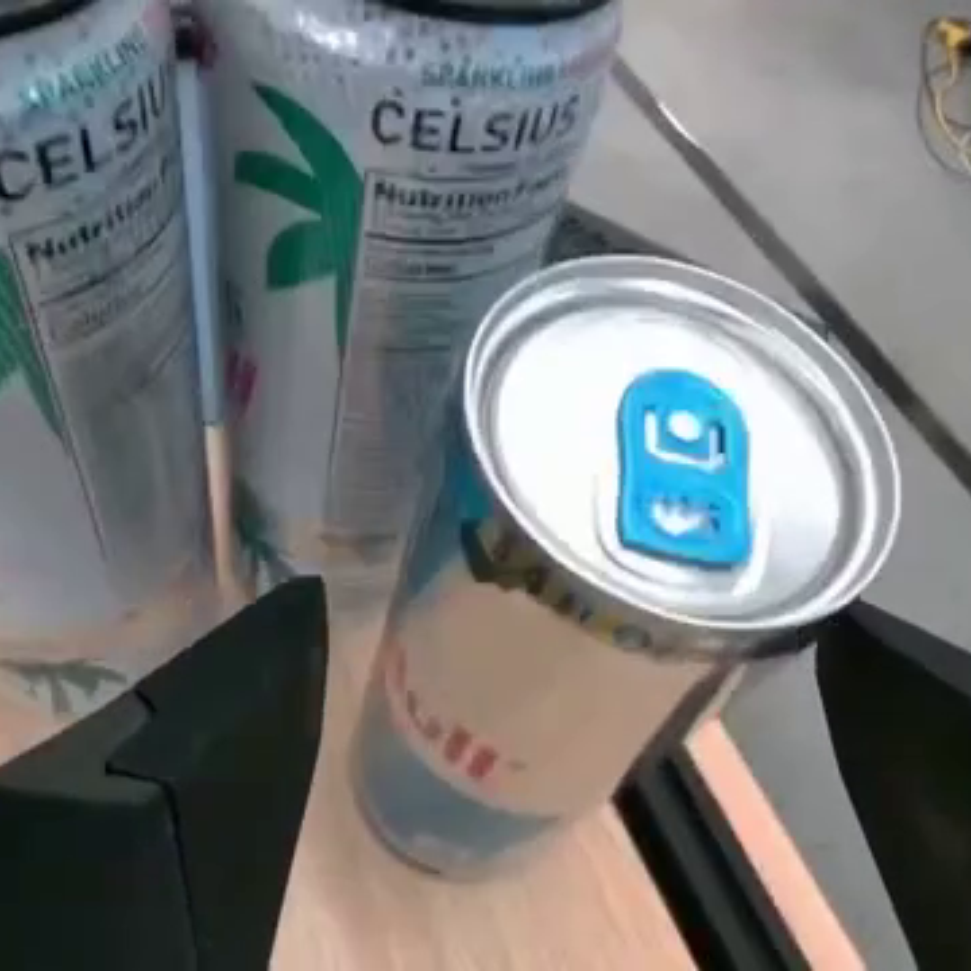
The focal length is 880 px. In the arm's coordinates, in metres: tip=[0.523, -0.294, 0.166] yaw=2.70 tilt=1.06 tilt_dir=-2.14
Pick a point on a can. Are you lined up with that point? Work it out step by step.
Can: at (629, 594)
Where the gripper would land if it went straight down: (586, 637)
Error right in the image: about -0.002 m
Error up in the image: about -0.008 m (as if seen from straight overhead; perspective puts the point's pixel above the landing spot)
Image right, in the arm's axes = (cos(yaw), sin(yaw)) = (cos(2.70), sin(2.70)) = (-0.904, 0.427)
Image up, in the arm's axes = (-sin(yaw), cos(yaw)) = (-0.427, -0.904)
Move = error right * image right + error up * image up = -0.002 * (-0.904, 0.427) + (-0.008) * (-0.427, -0.904) = (0.005, 0.006) m
New position = tip + move = (0.523, -0.294) + (0.005, 0.006) = (0.528, -0.288) m
Distance to move = sqrt(0.005^2 + 0.006^2) = 0.008 m
Lined up (within 0.02 m)? 0.008 < 0.02, so yes
